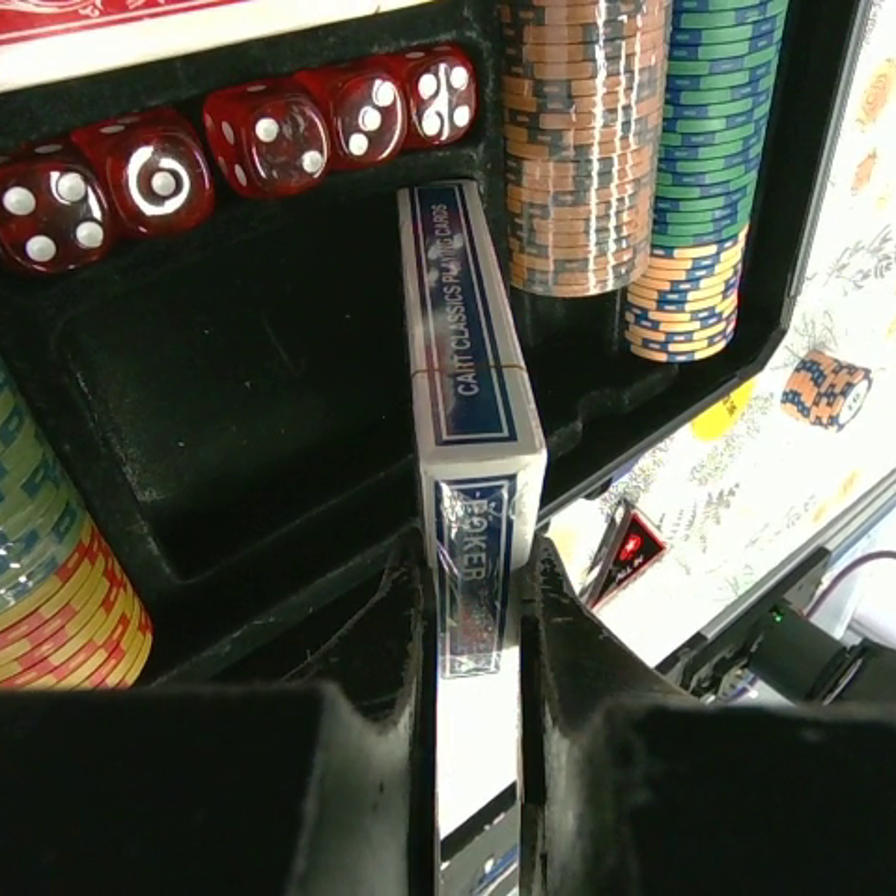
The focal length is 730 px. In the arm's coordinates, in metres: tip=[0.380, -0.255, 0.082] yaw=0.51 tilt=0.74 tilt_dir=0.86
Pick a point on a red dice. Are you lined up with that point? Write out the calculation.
Red dice: pixel (38, 200)
Going straight down, the gripper lands at: (321, 413)
Offset right in the image ~ -0.048 m
Offset up in the image ~ 0.069 m
Image right, in the arm's axes = (cos(yaw), sin(yaw)) = (cos(0.51), sin(0.51)) = (0.873, 0.488)
Image up, in the arm's axes = (-sin(yaw), cos(yaw)) = (-0.488, 0.873)
Move = offset right * image right + offset up * image up = -0.048 * (0.873, 0.488) + 0.069 * (-0.488, 0.873) = (-0.076, 0.037) m
Target = tip + move = (0.380, -0.255) + (-0.076, 0.037) = (0.304, -0.218) m
Distance to move = sqrt((-0.076)**2 + 0.037**2) = 0.085 m
Lined up (within 0.02 m)? 0.085 >= 0.02, so no
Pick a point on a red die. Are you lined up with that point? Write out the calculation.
Red die: pixel (144, 157)
Going straight down, the gripper lands at: (321, 413)
Offset right in the image ~ -0.032 m
Offset up in the image ~ 0.073 m
Image right, in the arm's axes = (cos(yaw), sin(yaw)) = (cos(0.51), sin(0.51)) = (0.873, 0.488)
Image up, in the arm's axes = (-sin(yaw), cos(yaw)) = (-0.488, 0.873)
Move = offset right * image right + offset up * image up = -0.032 * (0.873, 0.488) + 0.073 * (-0.488, 0.873) = (-0.064, 0.048) m
Target = tip + move = (0.380, -0.255) + (-0.064, 0.048) = (0.316, -0.207) m
Distance to move = sqrt((-0.064)**2 + 0.048**2) = 0.080 m
Lined up (within 0.02 m)? 0.080 >= 0.02, so no
